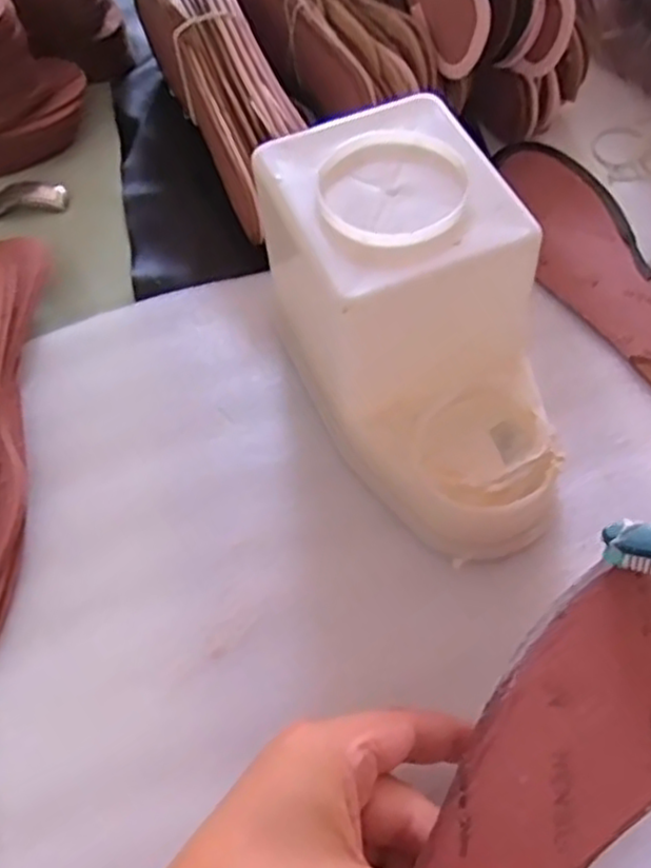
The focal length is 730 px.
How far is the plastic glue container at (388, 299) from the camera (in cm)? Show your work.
Opposite edges: (376, 108), (472, 562)
Actual size ≈ 22.3 cm
Size in the image = √((472 - 376)² + (562 - 108)²) = 464 px
Distance from the camera = focal length · actual size / size in the image = 730 · 22.3 / 464 = 35.1 cm
